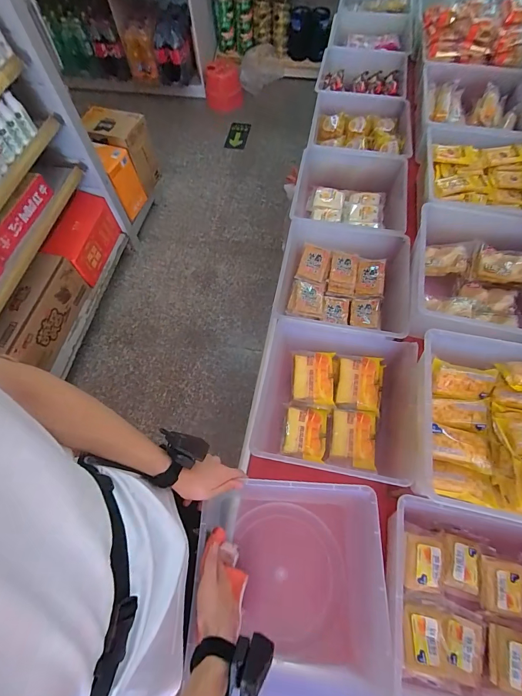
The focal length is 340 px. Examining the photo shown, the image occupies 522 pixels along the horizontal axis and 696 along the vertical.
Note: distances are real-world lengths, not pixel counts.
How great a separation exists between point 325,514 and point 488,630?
31.8 centimetres

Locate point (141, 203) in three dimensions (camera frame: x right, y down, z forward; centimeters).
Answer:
(-64.3, -77.7, 181.3)

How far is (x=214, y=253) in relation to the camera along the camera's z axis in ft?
6.186

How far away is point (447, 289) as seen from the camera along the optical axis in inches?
34.71

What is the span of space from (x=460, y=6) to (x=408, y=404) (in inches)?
46.14

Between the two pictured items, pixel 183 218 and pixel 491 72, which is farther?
pixel 183 218

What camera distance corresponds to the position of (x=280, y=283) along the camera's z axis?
2.919 feet

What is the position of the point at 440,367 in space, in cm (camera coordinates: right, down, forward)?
(33.8, 3.6, 63.8)

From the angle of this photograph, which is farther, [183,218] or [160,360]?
[183,218]

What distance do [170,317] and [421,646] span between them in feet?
4.969

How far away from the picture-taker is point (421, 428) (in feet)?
2.009

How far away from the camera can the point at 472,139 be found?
87.4 centimetres

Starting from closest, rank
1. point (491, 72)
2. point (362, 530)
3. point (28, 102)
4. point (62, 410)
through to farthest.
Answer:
point (62, 410), point (362, 530), point (491, 72), point (28, 102)

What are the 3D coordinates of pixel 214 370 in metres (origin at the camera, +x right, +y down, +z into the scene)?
(-0.218, 0.104, 1.585)

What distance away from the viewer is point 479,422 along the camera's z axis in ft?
2.004

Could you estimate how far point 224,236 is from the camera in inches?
75.43

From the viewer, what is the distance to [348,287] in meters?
0.869

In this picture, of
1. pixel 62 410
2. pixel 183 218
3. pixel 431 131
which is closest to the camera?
pixel 62 410

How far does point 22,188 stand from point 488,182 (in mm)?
1512

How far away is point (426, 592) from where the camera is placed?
57.9 cm

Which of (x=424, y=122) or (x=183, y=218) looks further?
(x=183, y=218)

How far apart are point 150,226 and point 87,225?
437 millimetres

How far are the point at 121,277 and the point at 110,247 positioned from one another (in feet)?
0.551
